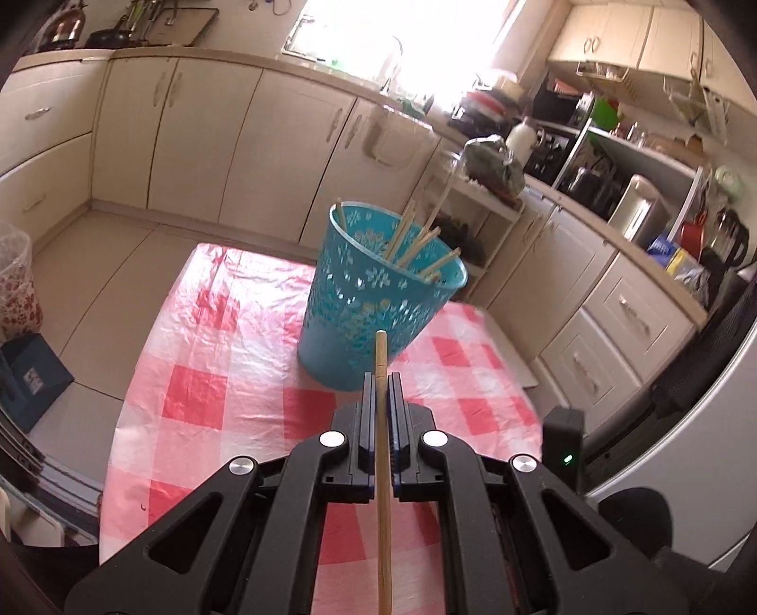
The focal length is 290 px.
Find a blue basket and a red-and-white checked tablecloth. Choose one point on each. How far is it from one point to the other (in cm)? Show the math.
Blue basket: at (373, 308), depth ≈ 22.3 cm
Red-and-white checked tablecloth: at (213, 402), depth ≈ 21.5 cm
Offset in the image plane ≈ 16.2 cm
Depth offset = 22.3 - 21.5 = 0.8 cm
Distance = √(offset in the image plane² + depth offset²) = √(16.2² + 0.8²) = 16.2 cm
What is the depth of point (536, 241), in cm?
95.4
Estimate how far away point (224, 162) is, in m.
0.915
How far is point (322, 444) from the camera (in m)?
0.076
